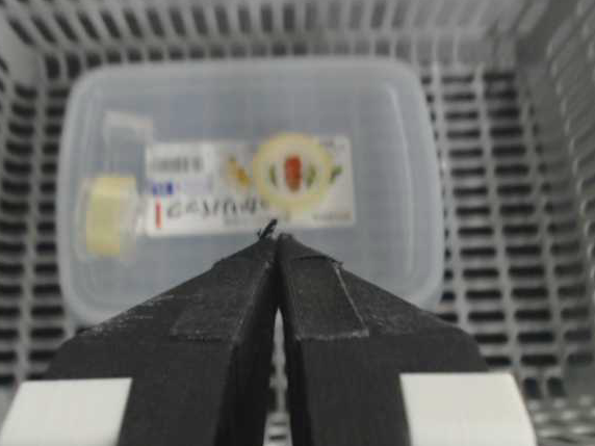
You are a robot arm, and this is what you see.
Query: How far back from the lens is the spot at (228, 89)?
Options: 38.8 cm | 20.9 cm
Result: 38.8 cm
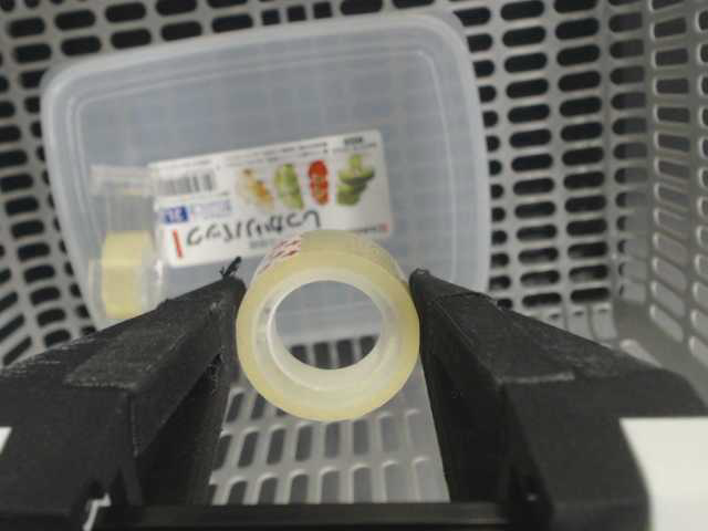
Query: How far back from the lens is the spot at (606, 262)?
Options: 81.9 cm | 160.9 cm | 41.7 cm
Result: 41.7 cm
